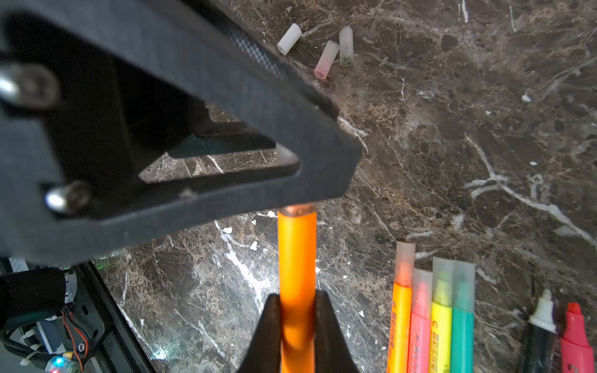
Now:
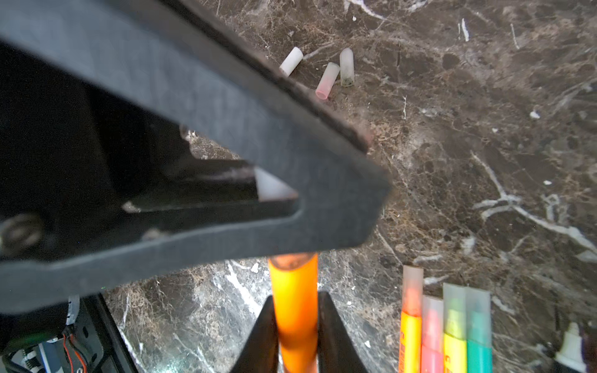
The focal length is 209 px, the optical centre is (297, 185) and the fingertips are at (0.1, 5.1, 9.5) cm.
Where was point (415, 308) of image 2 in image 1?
[406, 279]
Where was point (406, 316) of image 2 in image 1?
[398, 287]
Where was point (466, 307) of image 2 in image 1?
[453, 278]
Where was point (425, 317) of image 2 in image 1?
[415, 288]
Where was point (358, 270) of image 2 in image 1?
[354, 246]
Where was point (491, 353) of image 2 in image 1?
[473, 318]
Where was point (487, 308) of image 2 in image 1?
[472, 278]
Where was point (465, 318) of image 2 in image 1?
[451, 288]
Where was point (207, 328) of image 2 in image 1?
[207, 303]
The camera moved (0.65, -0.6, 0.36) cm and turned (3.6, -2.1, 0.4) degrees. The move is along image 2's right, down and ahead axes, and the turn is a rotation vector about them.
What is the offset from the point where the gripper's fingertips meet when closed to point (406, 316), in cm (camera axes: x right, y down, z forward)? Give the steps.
Same point in image 1: (398, 287)
Lens distortion: small, but non-square pixels can throw off triangulation
Depth by eye ≈ 17.3 cm
Right of the camera ≈ 9.1 cm
Down from the camera ≈ 10.2 cm
From the fingertips = (right, down, depth) - fingertips = (9.1, 10.2, 17.3) - (0.1, 5.1, 9.5) = (9.0, 5.1, 7.8) cm
If I closed now, would that point be between the fingertips? no
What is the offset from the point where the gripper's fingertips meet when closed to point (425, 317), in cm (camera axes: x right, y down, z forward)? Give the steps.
Same point in image 1: (415, 288)
Lens distortion: small
Without the rotation = (415, 288) rotated by (-3.6, 2.1, -0.4) degrees = (430, 307)
Disparity in y = 307 - 317 = -10 px
Pixels from centre = 307 - 185 = 122 px
Depth = (focal length · move down - pixels from centre · move ahead) / disparity = (209 · (-0.6) - 122 · 0.36) / (-10) = (-125.4 - 43.92) / (-10) = -169.32 / (-10) = 16.9 cm
Right of the camera ≈ 10.4 cm
Down from the camera ≈ 10.0 cm
From the fingertips = (right, down, depth) - fingertips = (10.4, 10.0, 16.9) - (0.1, 5.1, 9.5) = (10.3, 4.9, 7.4) cm
If I closed now, would that point be between the fingertips? no
